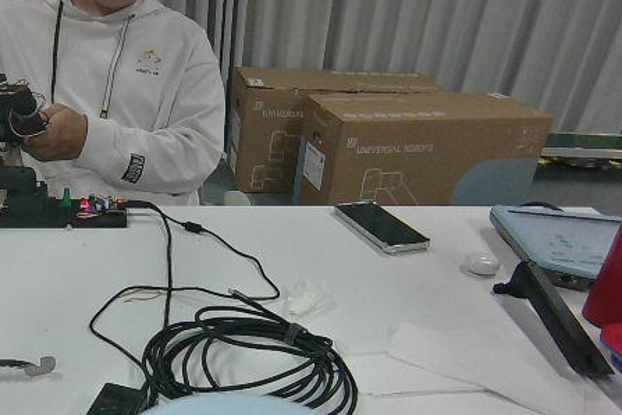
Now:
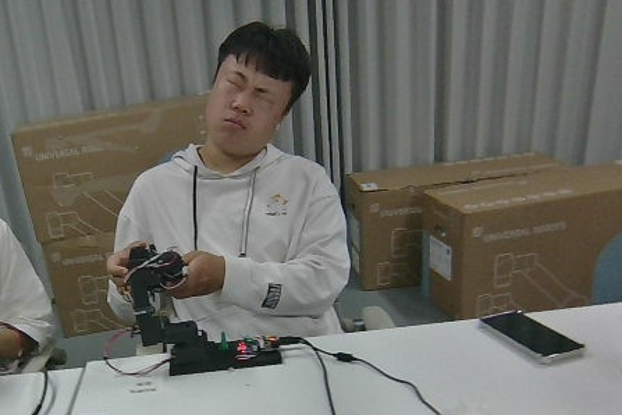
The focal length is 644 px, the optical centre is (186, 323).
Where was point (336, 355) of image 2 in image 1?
[184, 225]
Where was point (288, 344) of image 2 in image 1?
[136, 208]
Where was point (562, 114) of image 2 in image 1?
[450, 41]
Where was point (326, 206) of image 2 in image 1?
[205, 74]
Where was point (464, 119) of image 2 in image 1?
[358, 28]
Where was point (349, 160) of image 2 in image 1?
[240, 54]
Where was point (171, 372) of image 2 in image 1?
[0, 223]
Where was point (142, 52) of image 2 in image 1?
out of view
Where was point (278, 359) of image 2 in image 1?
[123, 223]
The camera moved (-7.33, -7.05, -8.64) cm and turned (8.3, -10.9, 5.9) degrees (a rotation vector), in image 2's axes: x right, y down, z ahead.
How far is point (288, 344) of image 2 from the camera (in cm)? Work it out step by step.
Same point in image 1: (136, 208)
Lens distortion: small
With the camera's turn undone = (136, 208) rotated by (-8.3, 10.9, -5.9) degrees = (252, 302)
Parallax in y = 302 - 344 = -42 px
Pixels from centre = 302 - 323 = -21 px
Depth = (focal length · move down - pixels from centre · move ahead) / parallax = (644 · (-7.05) - (-21) · (-8.64)) / (-42) = (-4540.2 - 181.44) / (-42) = -4721.64 / (-42) = 112.4 cm
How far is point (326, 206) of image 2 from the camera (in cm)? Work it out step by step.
Same point in image 1: (205, 74)
Lens distortion: small
With the camera's turn undone = (205, 74) rotated by (-8.3, 10.9, -5.9) degrees = (305, 166)
Parallax in y = 166 - 206 = -40 px
Pixels from centre = 166 - 323 = -157 px
Depth = (focal length · move down - pixels from centre · move ahead) / parallax = (644 · (-7.05) - (-157) · (-8.64)) / (-40) = (-4540.2 - 1356.48) / (-40) = -5896.68 / (-40) = 147.4 cm
